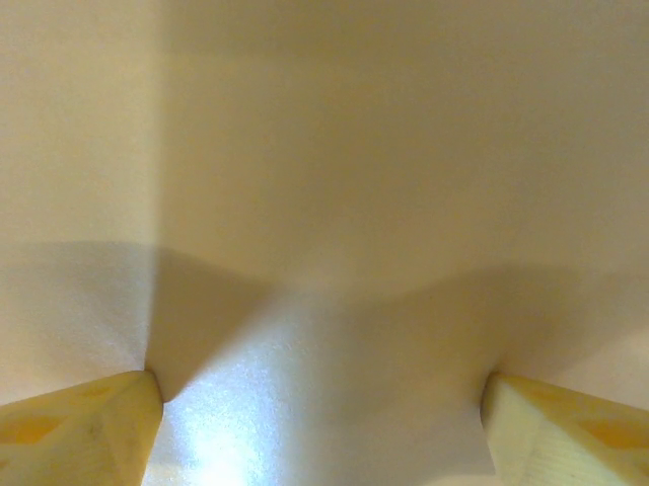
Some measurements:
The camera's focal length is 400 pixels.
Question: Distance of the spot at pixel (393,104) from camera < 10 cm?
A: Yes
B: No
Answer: A

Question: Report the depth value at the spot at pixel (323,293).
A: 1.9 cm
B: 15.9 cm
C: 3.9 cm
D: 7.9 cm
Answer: D

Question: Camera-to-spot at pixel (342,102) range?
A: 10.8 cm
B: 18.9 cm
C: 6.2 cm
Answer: C

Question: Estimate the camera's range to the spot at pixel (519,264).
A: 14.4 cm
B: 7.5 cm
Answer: B

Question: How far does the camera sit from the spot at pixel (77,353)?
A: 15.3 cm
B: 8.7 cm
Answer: B

